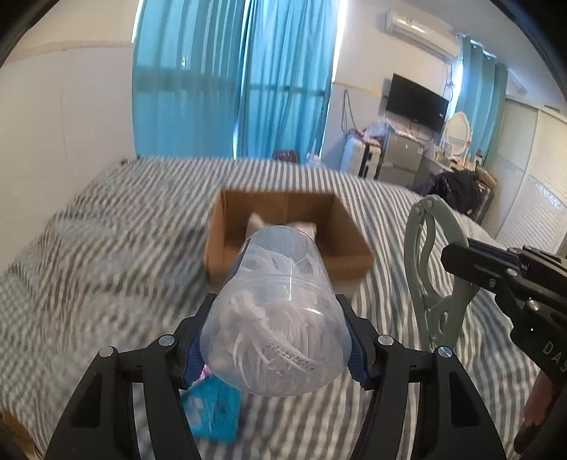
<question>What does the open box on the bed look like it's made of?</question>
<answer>It looks like it's made of brown cardboard.</answer>
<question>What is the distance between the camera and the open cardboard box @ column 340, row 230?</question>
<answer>359 mm</answer>
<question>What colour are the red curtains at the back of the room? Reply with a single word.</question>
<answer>Blue</answer>
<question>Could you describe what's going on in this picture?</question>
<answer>A black gripper is holding a clear, rounded container over a bed with a striped cover, where an open box and a few other items are lying. Behind the bed are tall curtains, a wall-mounted screen and an air conditioner. At the right, part of a hand and another black device with a grey-green finger can be seen.</answer>
